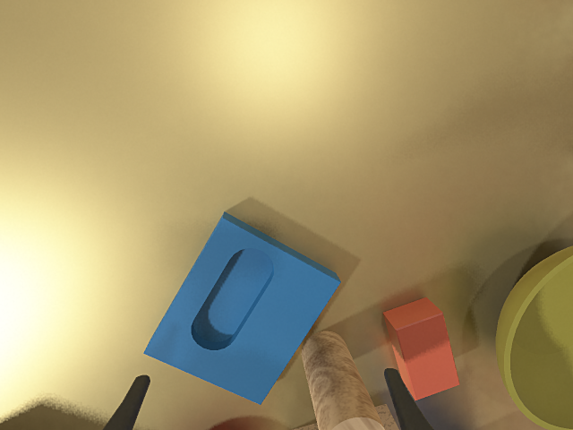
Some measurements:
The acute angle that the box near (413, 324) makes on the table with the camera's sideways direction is 72°.
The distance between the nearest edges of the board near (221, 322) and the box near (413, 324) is 0.044 meters.
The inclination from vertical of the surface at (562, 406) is 31°.
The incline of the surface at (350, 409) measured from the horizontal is 90°.
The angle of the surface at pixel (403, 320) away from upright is 0°.
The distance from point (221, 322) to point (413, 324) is 0.121 meters.
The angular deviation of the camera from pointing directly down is 14°.
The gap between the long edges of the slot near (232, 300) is 0.028 meters.
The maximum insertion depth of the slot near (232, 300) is 0.009 meters.
